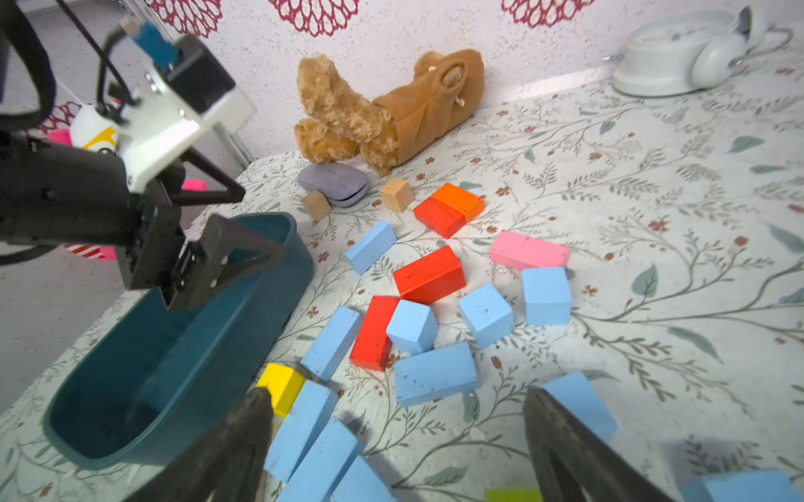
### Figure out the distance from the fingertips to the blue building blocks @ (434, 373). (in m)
Around 0.120 m, I'd say.

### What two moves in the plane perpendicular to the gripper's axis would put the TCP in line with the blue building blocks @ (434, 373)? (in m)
It's 0.025 m to the right and 0.083 m down in the gripper's frame.

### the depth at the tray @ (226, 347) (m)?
0.242 m or so.

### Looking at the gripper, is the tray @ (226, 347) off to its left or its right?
Hmm, left.

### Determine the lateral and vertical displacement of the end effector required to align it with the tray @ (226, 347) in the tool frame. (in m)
The in-plane displacement from the gripper axis to the tray @ (226, 347) amounts to 0.150 m to the left and 0.094 m down.

